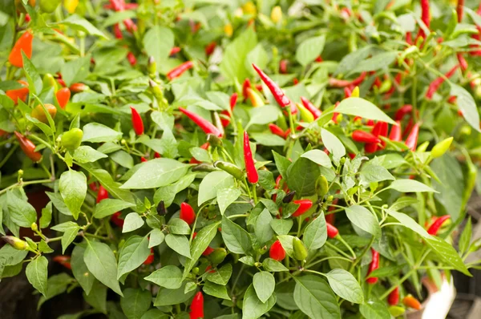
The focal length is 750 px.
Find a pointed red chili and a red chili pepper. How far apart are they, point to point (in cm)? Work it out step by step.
Pointed red chili: at (202, 123), depth ~ 59.6 cm
Red chili pepper: at (249, 161), depth ~ 53.3 cm
Difference across the image ~ 4.8 cm
Depth difference = 59.6 - 53.3 = 6.3 cm
Distance = sqrt(difference across the image**2 + depth difference**2) = sqrt(4.8**2 + 6.3**2) = 7.9 cm
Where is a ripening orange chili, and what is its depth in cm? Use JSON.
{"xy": [22, 47], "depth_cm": 64.0}
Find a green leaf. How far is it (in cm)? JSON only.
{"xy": [156, 174], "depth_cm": 55.0}
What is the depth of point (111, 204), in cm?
54.9
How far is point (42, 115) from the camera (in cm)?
57.0
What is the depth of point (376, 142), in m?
0.608
